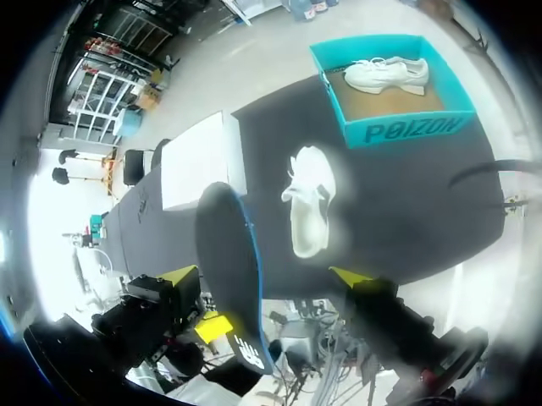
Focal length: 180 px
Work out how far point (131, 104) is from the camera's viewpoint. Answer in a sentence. Seen from the camera, point (131, 104) lies at a depth of 2.51 m.
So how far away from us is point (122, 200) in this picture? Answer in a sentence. The camera depth at point (122, 200) is 1.21 m.
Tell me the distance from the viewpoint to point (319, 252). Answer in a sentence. The distance from the camera to point (319, 252) is 0.48 m.
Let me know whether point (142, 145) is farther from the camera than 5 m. no
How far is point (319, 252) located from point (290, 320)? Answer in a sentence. Going straight from point (319, 252) to point (290, 320) covers 1.05 m.
